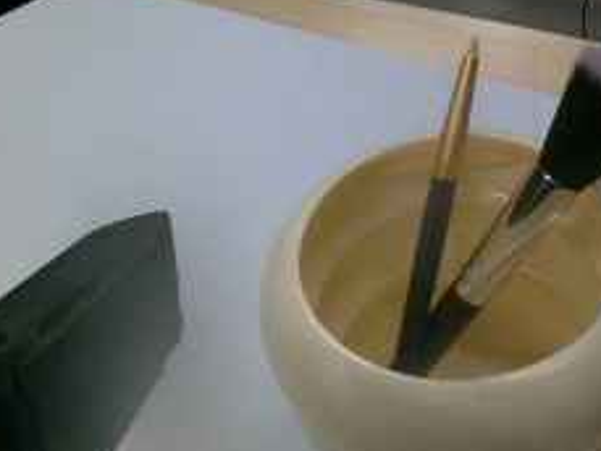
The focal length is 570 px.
- farther from lens, pixel column 400, row 197 or pixel column 213, row 19: pixel column 213, row 19
- distance from camera to pixel column 74, row 58: 482 millimetres
- straight-line distance pixel column 486, row 266 to pixel column 224, row 402: 128 millimetres
- dist pixel column 400, row 197 to pixel column 528, row 114: 180 millimetres
- camera-to-pixel column 224, row 402 distance: 235 millimetres
- 3D distance between pixel column 258, row 132 and pixel column 213, row 19: 176 millimetres
- pixel column 486, row 266 distance from viewpoint: 155 millimetres
